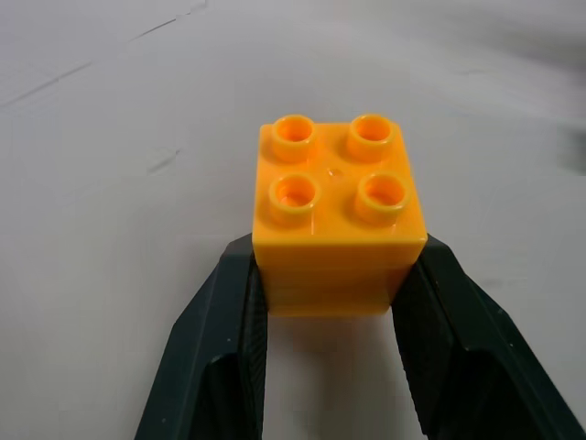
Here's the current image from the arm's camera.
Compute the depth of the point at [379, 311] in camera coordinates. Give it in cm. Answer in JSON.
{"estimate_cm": 9.5}
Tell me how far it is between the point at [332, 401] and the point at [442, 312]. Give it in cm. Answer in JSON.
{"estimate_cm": 3.8}
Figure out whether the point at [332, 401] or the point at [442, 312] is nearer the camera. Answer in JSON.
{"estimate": "point at [442, 312]"}
